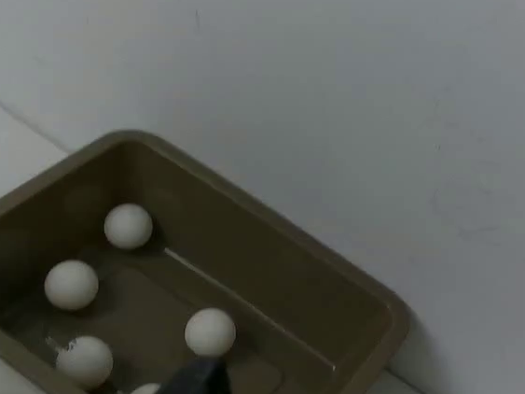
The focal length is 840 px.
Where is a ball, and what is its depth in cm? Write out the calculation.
Location: (211, 333)
Opposite edges: (185, 332), (235, 332)
Span in pixels = 235 − 185 = 50 px
Actual span ≈ 3.9 cm
Distance = focal length × actual span / span in pixels = 840 × 3.9 / 50 = 65.5 cm
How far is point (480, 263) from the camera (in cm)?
61.8
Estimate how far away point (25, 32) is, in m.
0.75
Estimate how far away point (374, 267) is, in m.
0.68
